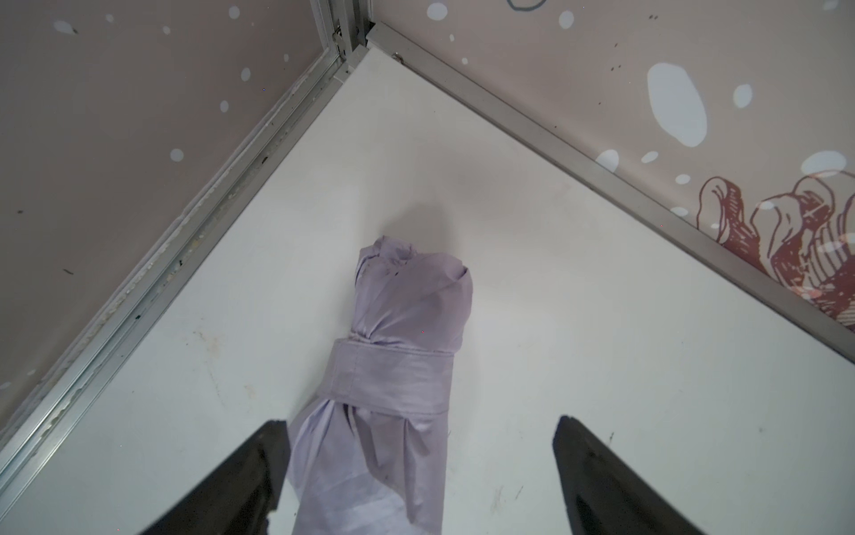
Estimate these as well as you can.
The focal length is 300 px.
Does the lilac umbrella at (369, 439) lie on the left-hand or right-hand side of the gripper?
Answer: Left, judging by the image.
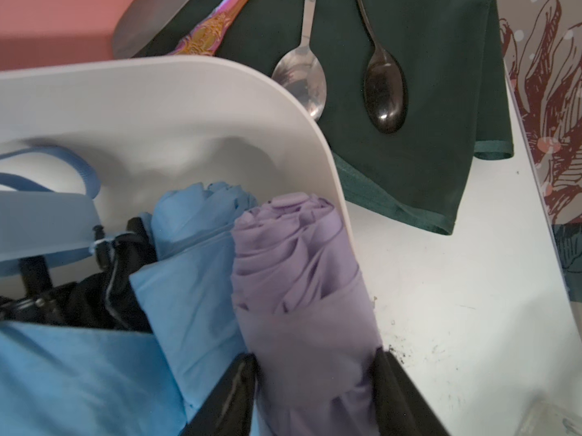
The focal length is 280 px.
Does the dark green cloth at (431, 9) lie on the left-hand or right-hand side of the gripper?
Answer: Right, judging by the image.
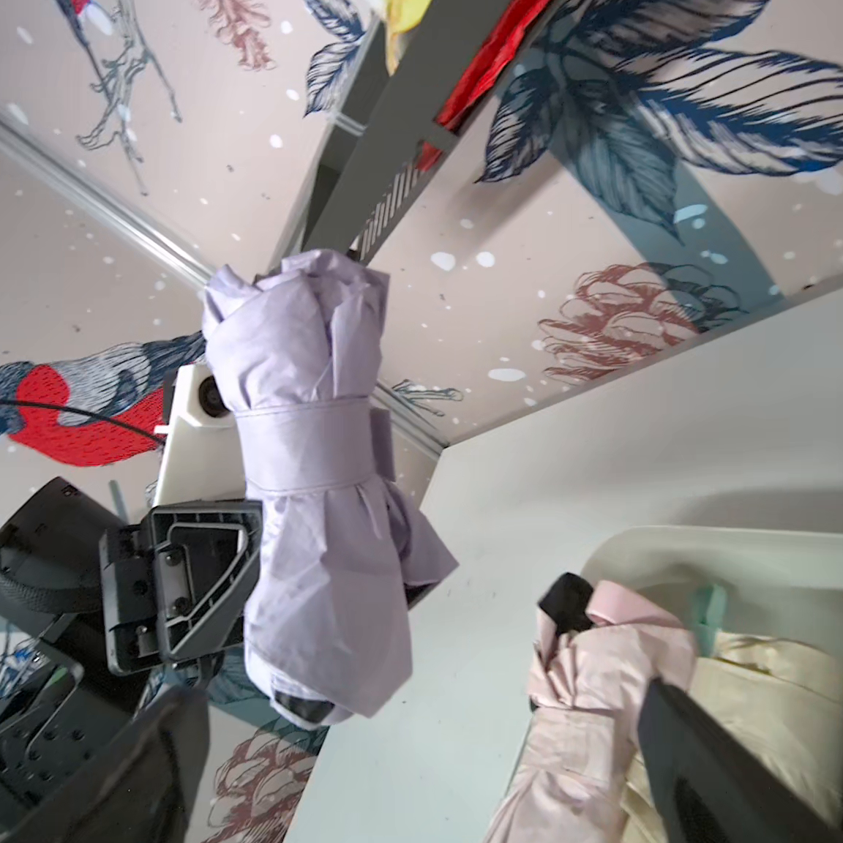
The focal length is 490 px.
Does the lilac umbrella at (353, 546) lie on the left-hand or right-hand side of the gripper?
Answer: Left, judging by the image.
